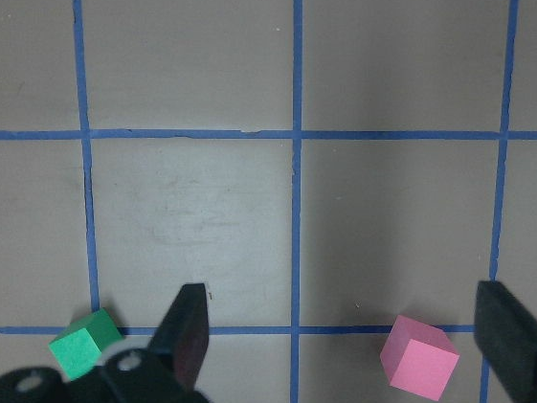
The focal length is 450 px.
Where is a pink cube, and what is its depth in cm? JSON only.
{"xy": [419, 356], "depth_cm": 48.7}
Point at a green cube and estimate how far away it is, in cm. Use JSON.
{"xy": [85, 343], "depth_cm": 48.7}
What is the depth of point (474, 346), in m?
0.55
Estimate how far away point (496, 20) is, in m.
0.49
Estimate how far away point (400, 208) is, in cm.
52.4
